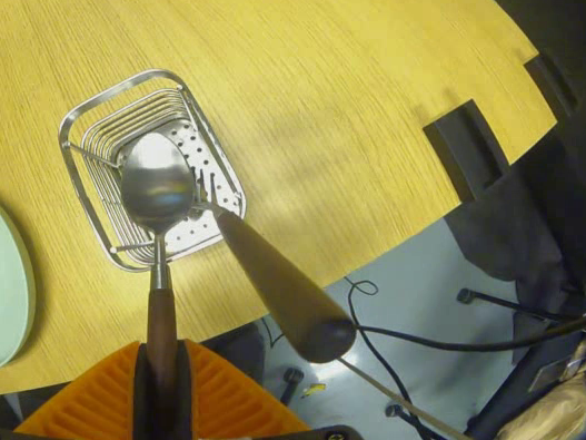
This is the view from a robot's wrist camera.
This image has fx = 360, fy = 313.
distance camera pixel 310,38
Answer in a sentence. It's roughly 271 mm from the lens.
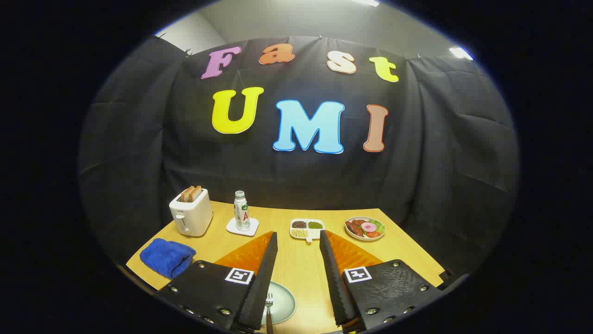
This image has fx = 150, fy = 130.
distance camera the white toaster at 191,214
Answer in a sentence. It's roughly 383 mm from the lens.
